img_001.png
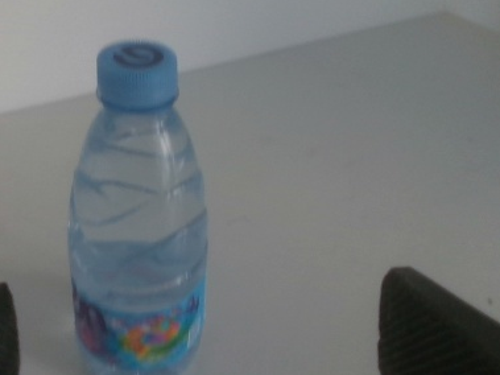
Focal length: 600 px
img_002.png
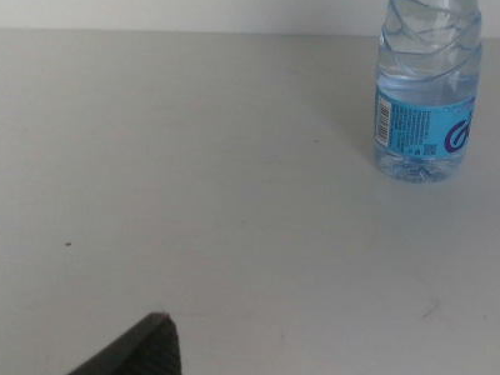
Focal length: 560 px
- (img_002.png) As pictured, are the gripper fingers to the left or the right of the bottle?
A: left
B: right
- A
